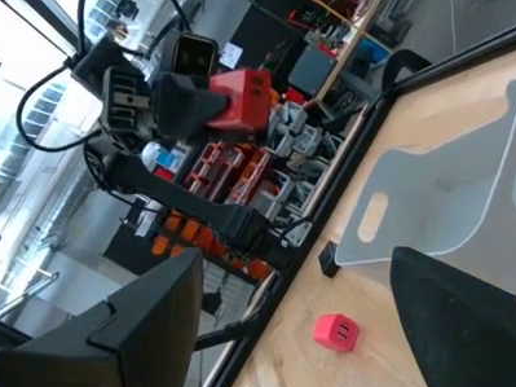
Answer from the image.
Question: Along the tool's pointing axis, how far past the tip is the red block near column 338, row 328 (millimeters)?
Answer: Still 280 mm.

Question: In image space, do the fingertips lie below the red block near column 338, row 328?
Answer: No.

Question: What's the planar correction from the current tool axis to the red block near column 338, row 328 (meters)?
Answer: To center the red block near column 338, row 328 on the tool axis, the gripper moves 0.079 m right and 0.241 m down.

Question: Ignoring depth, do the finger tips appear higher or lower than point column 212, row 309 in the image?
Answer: In the image, the finger tips appear higher than point column 212, row 309.

